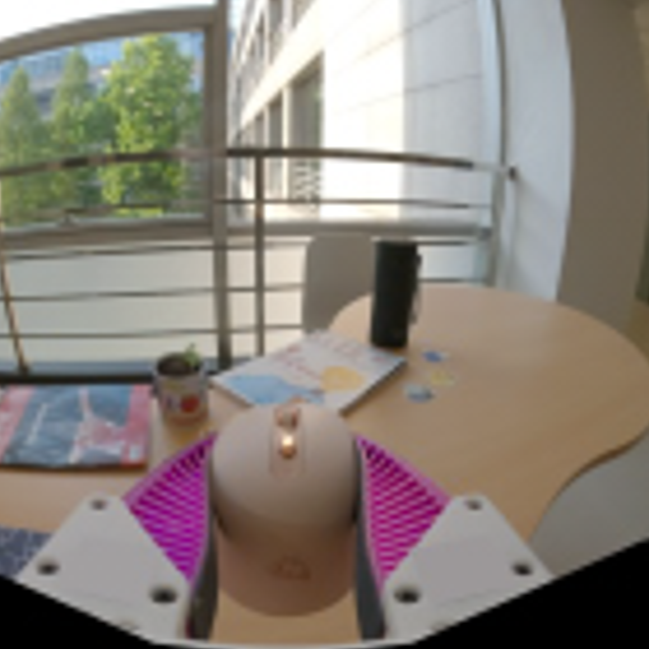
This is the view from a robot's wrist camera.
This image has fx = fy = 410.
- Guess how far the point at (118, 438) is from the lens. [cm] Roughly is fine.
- 49 cm
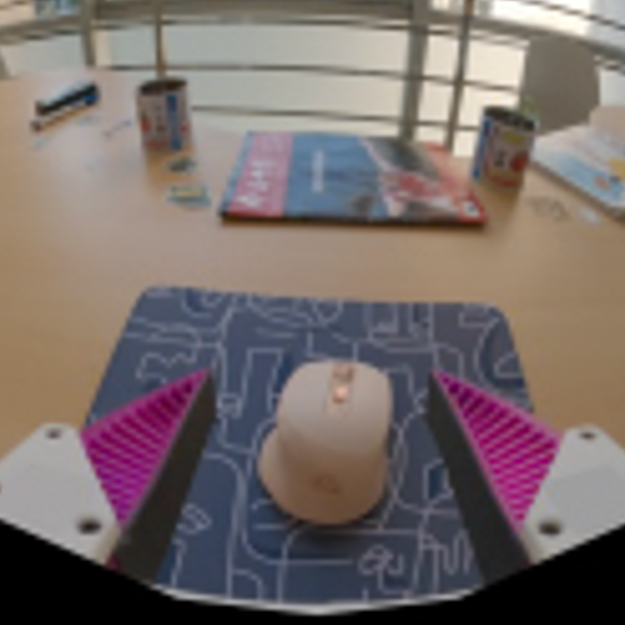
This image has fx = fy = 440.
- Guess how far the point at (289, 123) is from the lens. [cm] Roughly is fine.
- 187 cm
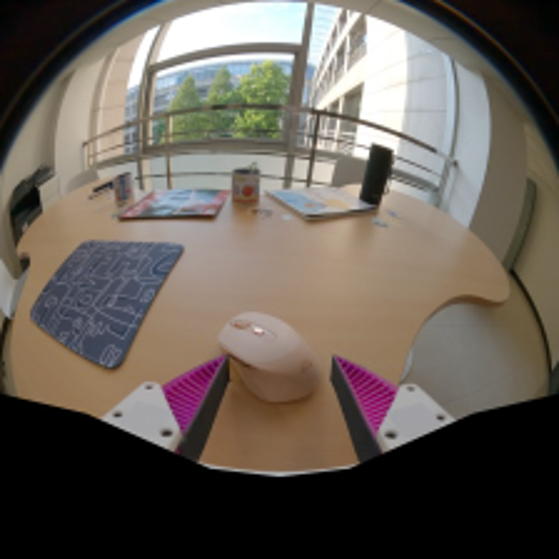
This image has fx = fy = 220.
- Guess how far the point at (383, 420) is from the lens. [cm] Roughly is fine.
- 7 cm
